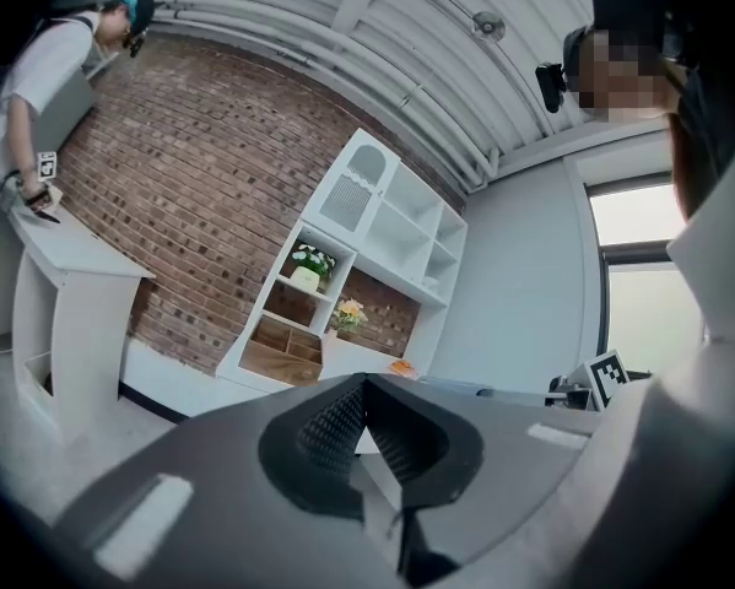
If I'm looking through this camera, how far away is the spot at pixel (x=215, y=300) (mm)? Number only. 811
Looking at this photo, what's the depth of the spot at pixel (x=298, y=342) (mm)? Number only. 530
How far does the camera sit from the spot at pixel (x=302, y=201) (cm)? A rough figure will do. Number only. 101
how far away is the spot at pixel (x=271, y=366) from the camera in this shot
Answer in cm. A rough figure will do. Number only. 40
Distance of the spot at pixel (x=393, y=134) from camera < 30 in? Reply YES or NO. NO
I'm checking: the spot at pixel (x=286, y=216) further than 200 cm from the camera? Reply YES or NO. NO
